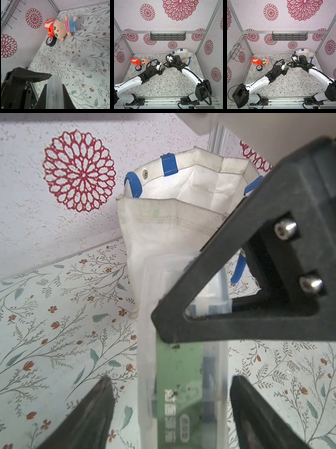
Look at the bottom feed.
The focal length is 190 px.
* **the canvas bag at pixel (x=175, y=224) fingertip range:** 18 cm
